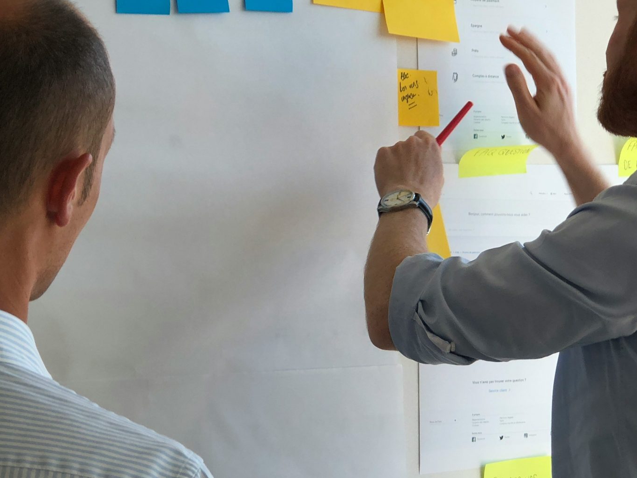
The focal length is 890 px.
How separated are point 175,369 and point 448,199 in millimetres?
557

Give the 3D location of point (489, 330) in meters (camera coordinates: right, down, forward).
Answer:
(0.21, 0.11, 1.09)

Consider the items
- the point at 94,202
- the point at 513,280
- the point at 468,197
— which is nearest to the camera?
the point at 94,202

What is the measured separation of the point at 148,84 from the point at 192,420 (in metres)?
0.51

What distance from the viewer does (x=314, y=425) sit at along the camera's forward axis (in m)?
1.42

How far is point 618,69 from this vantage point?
130 cm

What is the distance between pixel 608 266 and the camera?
3.39 feet

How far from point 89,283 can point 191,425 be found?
0.87 ft

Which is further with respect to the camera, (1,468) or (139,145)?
(139,145)

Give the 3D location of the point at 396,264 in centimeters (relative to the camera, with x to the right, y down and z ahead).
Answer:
(11, 3, 124)

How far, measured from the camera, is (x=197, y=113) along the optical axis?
1348mm

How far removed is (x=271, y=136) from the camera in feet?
4.59

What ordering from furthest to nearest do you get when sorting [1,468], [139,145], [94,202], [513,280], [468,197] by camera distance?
[468,197], [139,145], [513,280], [94,202], [1,468]

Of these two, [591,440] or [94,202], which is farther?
[591,440]

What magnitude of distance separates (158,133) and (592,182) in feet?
2.37

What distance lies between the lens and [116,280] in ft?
4.27

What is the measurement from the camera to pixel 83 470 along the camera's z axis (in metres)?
0.62

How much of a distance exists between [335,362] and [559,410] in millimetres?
367

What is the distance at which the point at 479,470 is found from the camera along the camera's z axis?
5.17ft

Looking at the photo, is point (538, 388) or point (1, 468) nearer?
point (1, 468)

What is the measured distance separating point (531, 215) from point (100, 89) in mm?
1024

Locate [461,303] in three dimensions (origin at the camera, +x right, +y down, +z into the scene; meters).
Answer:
(0.17, 0.08, 1.09)

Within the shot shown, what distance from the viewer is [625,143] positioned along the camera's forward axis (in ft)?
5.62
